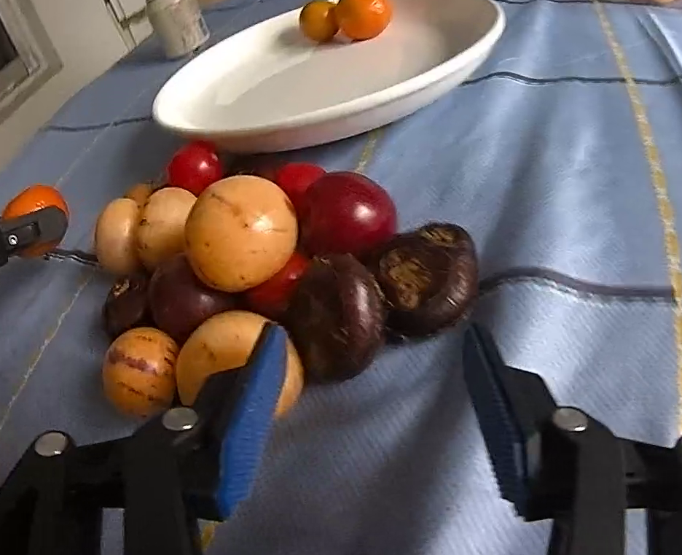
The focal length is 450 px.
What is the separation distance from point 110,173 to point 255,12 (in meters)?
0.35

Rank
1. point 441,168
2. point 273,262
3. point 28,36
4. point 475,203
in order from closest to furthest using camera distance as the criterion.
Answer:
point 273,262 → point 475,203 → point 441,168 → point 28,36

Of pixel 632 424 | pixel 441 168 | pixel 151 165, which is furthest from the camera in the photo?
pixel 151 165

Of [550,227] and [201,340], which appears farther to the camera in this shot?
[550,227]

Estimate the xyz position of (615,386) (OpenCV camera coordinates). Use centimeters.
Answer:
(9.0, 3.9, 12.6)

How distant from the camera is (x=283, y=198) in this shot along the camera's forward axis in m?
0.16

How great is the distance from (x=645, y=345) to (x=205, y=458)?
14.2cm

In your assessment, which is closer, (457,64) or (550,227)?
(550,227)

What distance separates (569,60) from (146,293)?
29.6cm

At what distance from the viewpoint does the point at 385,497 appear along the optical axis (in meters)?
0.13

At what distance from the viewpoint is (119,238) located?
20.6 centimetres

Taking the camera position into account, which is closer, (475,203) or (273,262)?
(273,262)

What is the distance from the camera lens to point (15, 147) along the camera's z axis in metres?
1.04

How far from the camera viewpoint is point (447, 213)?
0.20 metres

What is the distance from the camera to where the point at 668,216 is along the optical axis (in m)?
0.16

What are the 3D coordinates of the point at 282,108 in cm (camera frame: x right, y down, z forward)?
(-4.3, -11.7, 29.7)

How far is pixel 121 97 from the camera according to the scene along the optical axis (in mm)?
458

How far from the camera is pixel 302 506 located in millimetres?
135

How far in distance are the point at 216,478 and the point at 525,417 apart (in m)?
0.06

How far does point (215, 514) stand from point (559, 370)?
11.6 centimetres

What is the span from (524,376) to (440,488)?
0.06m

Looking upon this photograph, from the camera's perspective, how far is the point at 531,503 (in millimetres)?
66

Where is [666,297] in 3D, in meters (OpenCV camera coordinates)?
(0.122, 0.011, 0.137)
